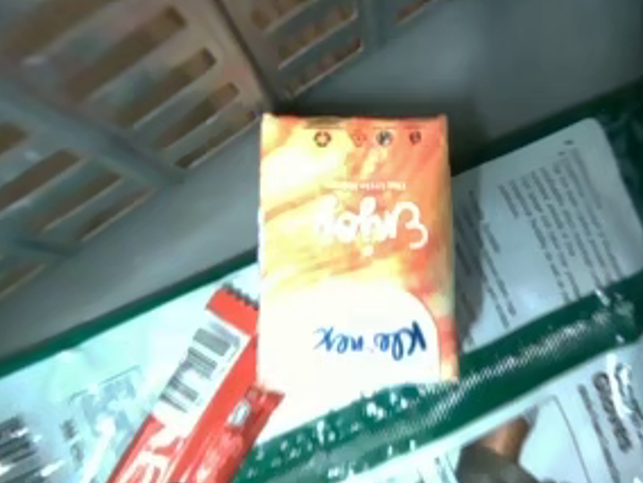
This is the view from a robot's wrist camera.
Give the true size of the orange Kleenex tissue pack along its longest axis. Tell me briefly.
=> About 2.9 inches, I think.
Determine whether the orange Kleenex tissue pack is narrower than 0.97 inches. Reply YES or NO.
=> NO
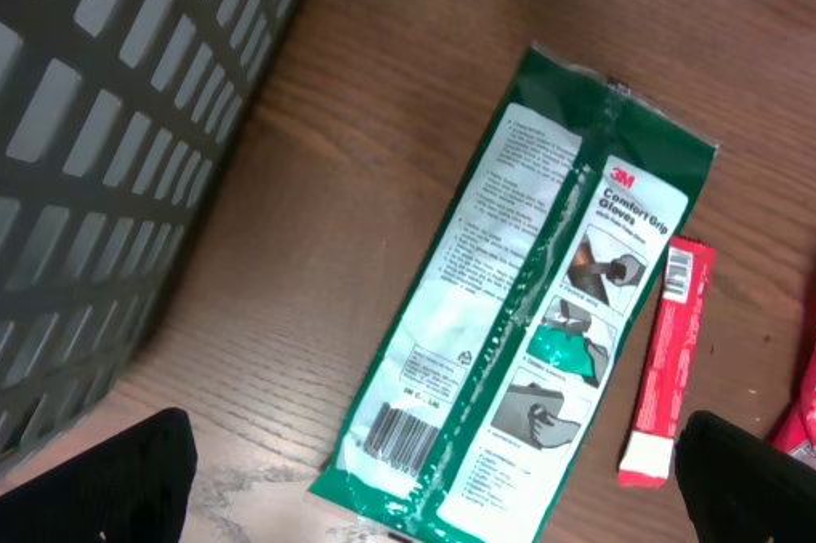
Determine whether the barcode seen at [401, 438] is narrower than 3 inches. Reply YES or NO.
=> YES
